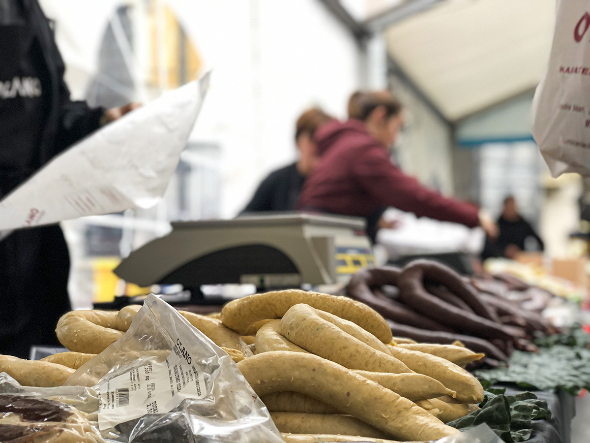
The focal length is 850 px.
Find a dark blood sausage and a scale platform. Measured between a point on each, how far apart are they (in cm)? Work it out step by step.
Dark blood sausage: at (447, 339), depth ≈ 102.5 cm
Scale platform: at (254, 252), depth ≈ 122.2 cm
Difference across the image ≈ 26.0 cm
Depth difference = 122.2 - 102.5 = 19.7 cm
Total distance = √(difference across the image² + depth difference²) = √(26.0² + 19.7²) = 32.6 cm
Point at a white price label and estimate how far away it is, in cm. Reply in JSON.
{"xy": [150, 389], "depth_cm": 77.8}
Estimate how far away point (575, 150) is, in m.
0.991
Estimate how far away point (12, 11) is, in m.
1.223
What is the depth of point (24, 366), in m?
0.807
